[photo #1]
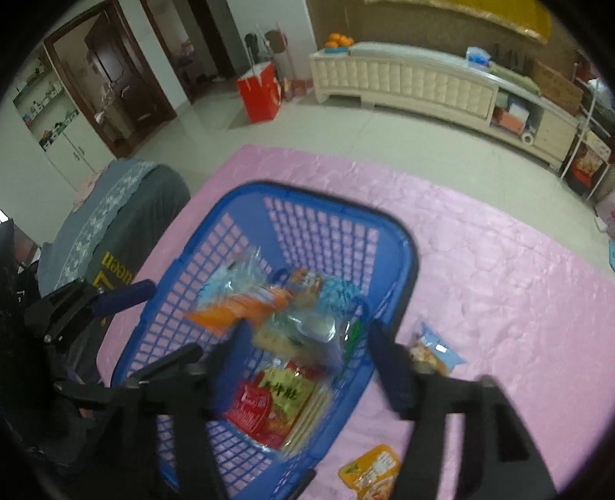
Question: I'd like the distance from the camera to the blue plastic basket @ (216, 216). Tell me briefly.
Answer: About 201 millimeters.

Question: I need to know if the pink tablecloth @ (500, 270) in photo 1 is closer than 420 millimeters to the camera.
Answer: Yes

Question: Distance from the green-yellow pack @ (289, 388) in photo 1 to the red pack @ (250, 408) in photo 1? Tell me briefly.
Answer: It's about 49 millimeters.

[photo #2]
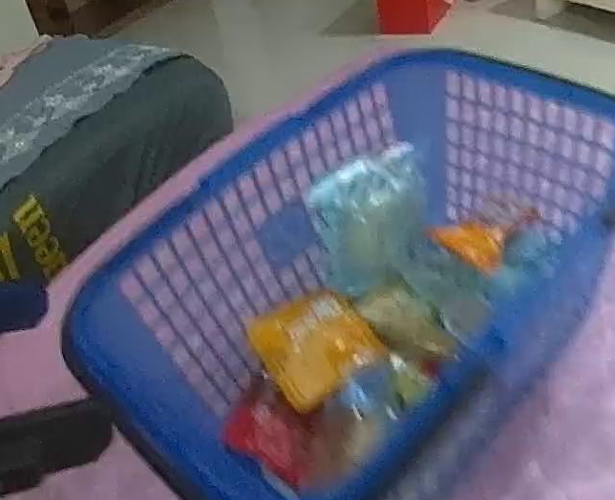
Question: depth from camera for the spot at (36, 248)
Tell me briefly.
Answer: The spot at (36, 248) sits about 697 millimeters away.

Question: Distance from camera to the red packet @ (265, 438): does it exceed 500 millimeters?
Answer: No

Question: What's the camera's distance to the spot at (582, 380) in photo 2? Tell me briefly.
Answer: 286 millimeters or so.

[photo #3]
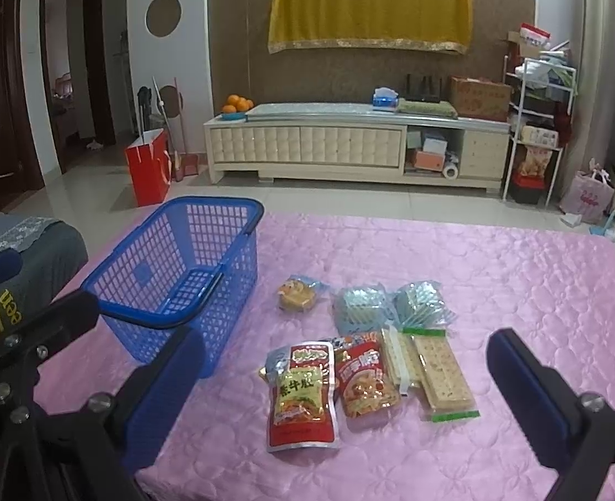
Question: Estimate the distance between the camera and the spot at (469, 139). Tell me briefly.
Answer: 1562 millimeters, roughly.

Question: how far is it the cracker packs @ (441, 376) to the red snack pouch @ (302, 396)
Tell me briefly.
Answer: Around 160 millimeters, point to point.

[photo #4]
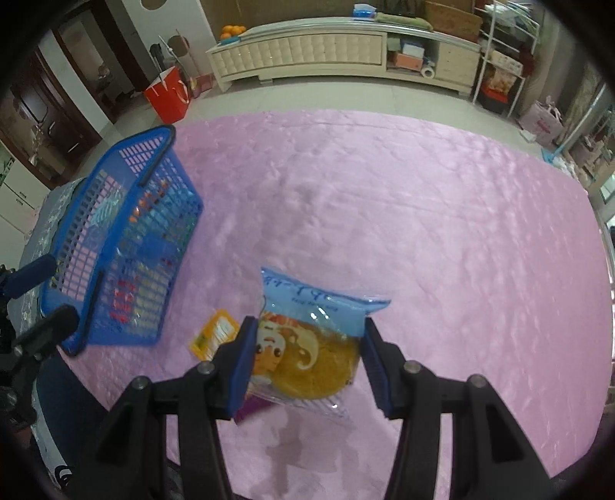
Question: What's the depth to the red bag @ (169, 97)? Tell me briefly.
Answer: Maybe 1046 millimeters.

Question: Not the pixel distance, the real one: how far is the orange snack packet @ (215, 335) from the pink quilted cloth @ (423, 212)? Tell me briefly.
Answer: Around 276 millimeters.

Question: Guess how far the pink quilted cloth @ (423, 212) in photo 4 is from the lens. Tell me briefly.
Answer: Looks like 255 millimeters.

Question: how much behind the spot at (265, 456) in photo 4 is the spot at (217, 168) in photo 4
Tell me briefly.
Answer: 152 millimeters, approximately.

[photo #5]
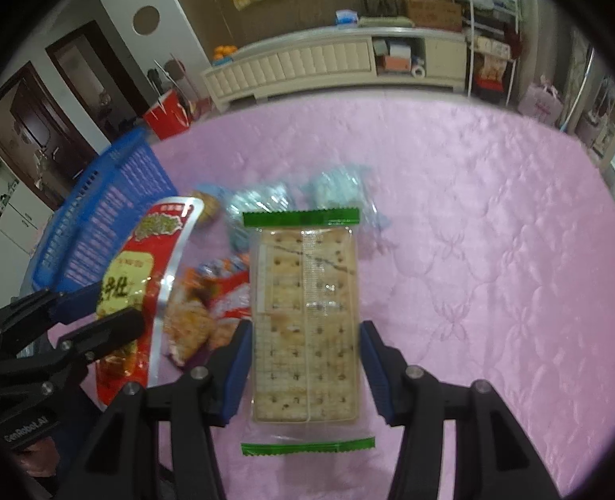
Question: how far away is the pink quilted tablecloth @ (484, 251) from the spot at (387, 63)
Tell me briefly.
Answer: Close to 1457 millimeters.

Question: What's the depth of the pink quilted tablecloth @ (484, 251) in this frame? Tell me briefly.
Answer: It's about 186 millimeters away.

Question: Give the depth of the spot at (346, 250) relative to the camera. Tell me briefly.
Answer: Around 130 millimeters.

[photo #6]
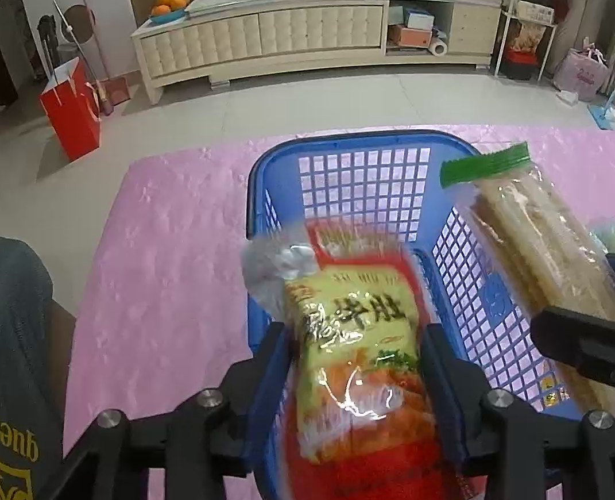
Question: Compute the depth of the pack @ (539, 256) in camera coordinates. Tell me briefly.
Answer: It's roughly 101 millimeters from the lens.

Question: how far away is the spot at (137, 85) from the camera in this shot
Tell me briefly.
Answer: Depth: 1641 millimeters.

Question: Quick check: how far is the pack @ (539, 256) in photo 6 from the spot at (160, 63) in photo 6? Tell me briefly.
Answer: Roughly 1664 millimeters in a straight line.

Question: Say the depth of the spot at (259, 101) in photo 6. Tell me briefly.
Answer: Somewhere near 1371 millimeters.

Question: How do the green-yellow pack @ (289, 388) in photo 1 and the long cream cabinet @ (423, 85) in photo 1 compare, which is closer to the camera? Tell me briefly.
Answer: The green-yellow pack, it seems.

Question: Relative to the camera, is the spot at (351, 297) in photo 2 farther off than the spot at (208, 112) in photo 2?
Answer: No

